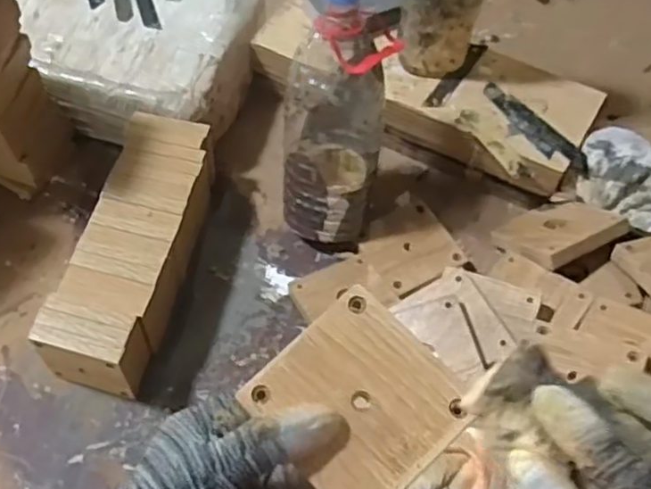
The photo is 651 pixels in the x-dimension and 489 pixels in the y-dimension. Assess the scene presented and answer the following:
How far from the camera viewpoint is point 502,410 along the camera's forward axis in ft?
0.997

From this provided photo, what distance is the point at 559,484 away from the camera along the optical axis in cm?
28.4

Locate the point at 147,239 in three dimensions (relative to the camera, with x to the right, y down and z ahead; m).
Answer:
(-0.161, -0.004, 0.582)

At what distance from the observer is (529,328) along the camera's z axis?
58.1 centimetres

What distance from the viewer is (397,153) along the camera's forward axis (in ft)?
2.464

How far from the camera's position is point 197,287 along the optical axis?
25.55 inches

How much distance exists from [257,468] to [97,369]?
30.2 cm

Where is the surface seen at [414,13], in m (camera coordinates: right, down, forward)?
(0.076, -0.213, 0.654)

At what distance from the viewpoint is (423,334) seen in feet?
1.859

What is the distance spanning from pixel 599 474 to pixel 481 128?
451mm

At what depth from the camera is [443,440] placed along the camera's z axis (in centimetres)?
31.4

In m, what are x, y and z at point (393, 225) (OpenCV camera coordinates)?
(0.062, -0.018, 0.689)

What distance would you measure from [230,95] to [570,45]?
16.17 inches

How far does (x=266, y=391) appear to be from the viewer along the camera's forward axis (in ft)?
1.040

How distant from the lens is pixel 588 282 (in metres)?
0.652

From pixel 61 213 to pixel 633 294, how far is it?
0.554 m

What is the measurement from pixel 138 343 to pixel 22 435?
136 mm

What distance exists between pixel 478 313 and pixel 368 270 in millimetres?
115
